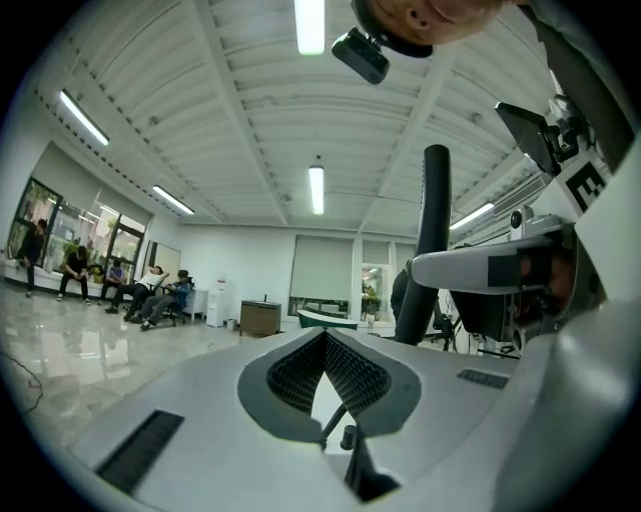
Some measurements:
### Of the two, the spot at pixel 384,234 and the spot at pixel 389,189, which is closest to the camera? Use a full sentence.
Between the spot at pixel 389,189 and the spot at pixel 384,234, the nearer to the camera turns out to be the spot at pixel 389,189.

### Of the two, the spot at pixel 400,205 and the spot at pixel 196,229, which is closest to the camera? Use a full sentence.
Between the spot at pixel 196,229 and the spot at pixel 400,205, the nearer to the camera turns out to be the spot at pixel 400,205.

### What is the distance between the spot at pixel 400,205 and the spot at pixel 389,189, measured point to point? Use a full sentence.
The distance from the spot at pixel 400,205 to the spot at pixel 389,189 is 0.58 meters.

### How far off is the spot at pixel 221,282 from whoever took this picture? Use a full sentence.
Measured from the camera, the spot at pixel 221,282 is 3.16 meters away.

